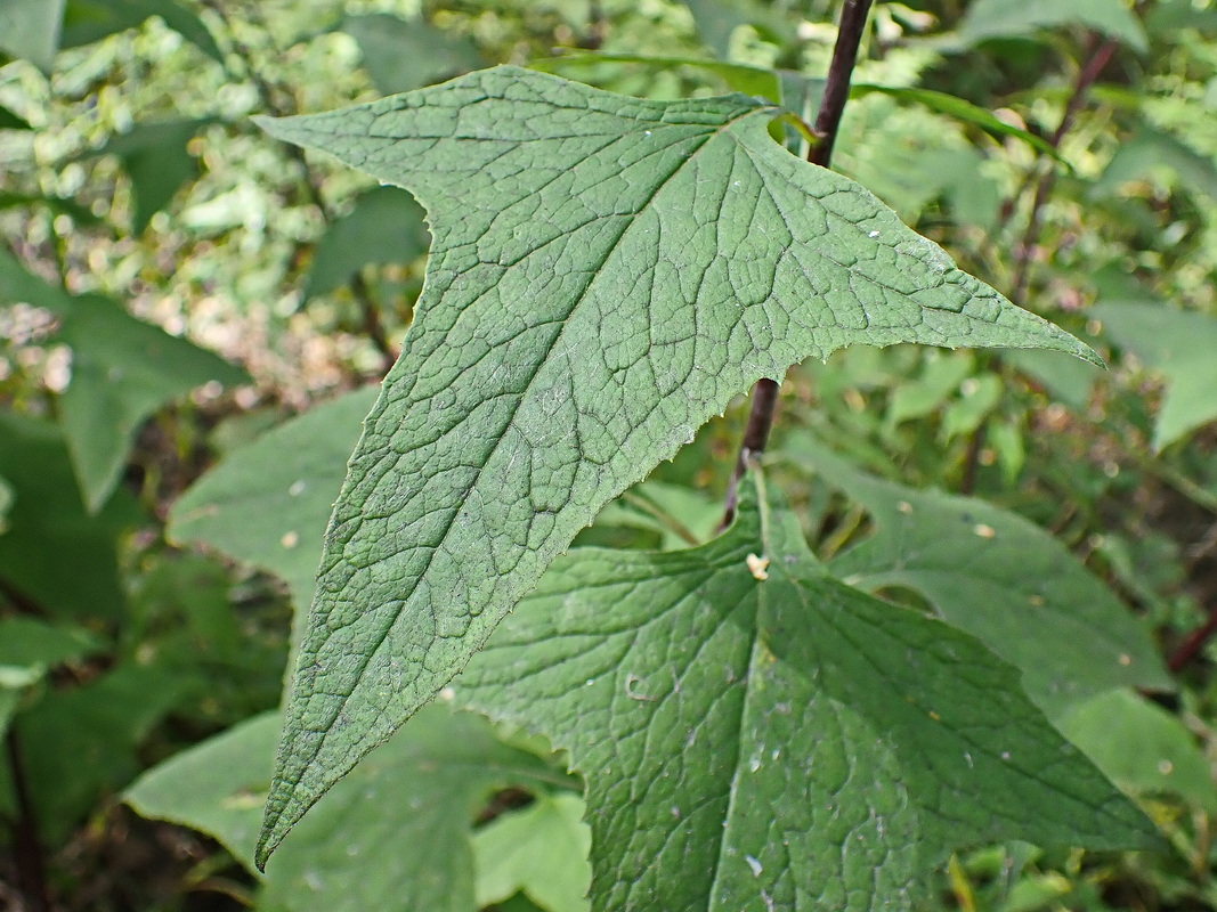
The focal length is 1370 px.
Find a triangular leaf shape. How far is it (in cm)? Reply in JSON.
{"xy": [569, 352], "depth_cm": 19.4}
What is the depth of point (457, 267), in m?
0.200
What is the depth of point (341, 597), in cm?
18.1
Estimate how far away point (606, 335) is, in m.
0.195
